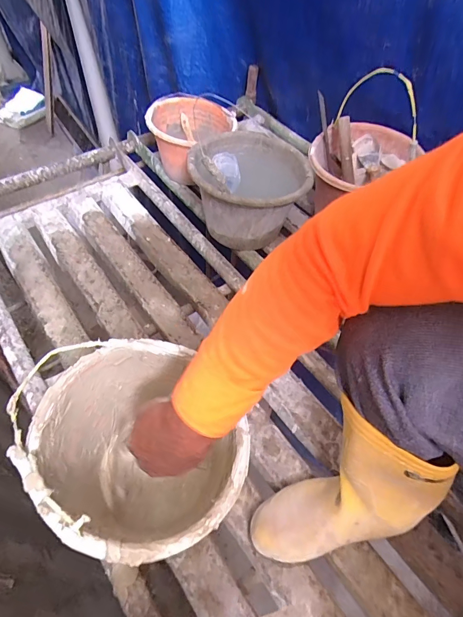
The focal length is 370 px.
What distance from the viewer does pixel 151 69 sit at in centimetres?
160.4

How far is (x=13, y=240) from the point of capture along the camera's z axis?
3.049ft

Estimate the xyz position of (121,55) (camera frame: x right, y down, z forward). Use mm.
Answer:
(-522, -1198, 1744)

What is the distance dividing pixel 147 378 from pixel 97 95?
7.284ft

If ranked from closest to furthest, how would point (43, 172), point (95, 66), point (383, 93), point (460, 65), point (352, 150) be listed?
point (460, 65) < point (383, 93) < point (352, 150) < point (43, 172) < point (95, 66)

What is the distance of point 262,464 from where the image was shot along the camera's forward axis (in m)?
0.65

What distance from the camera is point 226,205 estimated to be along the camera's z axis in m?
0.82

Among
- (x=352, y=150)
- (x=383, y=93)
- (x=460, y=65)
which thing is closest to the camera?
(x=460, y=65)

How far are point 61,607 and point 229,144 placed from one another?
3.997ft

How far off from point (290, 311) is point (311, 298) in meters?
0.02

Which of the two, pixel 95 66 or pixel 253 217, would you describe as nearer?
pixel 253 217

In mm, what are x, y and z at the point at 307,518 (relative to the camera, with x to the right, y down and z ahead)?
(114, 315, 552)

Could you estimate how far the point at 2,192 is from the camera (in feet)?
3.53

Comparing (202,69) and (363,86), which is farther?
(202,69)

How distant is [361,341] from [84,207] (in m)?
0.92

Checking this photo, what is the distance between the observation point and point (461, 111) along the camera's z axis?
34.24 inches

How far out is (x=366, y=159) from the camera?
37.16 inches

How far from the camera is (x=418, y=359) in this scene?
0.27 meters

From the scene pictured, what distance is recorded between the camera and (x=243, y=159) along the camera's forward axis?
0.96 m

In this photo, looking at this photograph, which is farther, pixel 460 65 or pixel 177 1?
pixel 177 1

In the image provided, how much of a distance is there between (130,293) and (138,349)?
0.34 meters

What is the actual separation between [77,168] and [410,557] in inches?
50.14

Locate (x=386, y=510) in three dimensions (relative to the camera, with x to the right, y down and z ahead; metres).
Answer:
(0.202, 0.263, 0.480)
